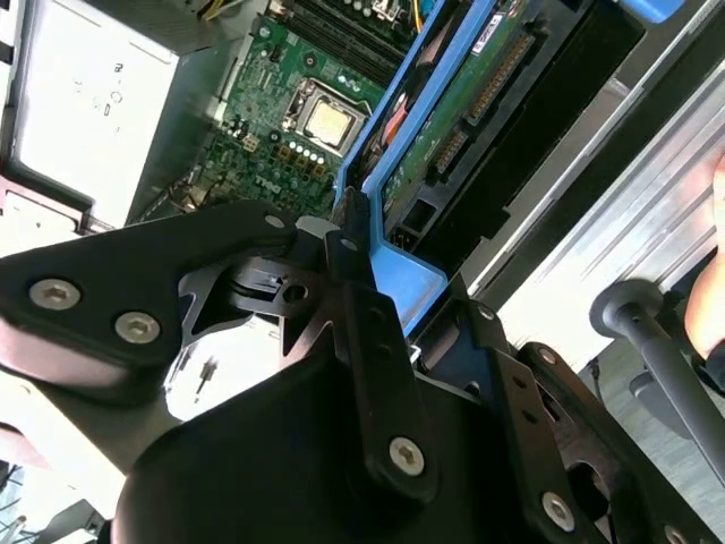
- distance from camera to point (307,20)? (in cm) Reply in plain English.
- In camera coordinates, point (307,20) has a depth of 36.3 cm.
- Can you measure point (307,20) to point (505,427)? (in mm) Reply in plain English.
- distance from point (307,20) to point (505,427) is roughly 370 mm
